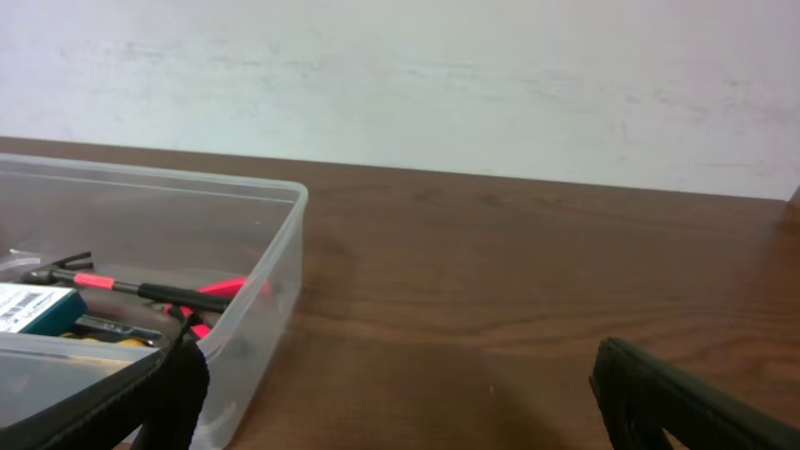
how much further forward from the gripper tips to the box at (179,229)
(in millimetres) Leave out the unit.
248
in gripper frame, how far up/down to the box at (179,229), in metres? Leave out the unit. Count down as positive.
+0.082
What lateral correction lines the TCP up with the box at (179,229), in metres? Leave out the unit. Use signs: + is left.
+0.193
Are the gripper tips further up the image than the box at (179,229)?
no
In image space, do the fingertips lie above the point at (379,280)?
no
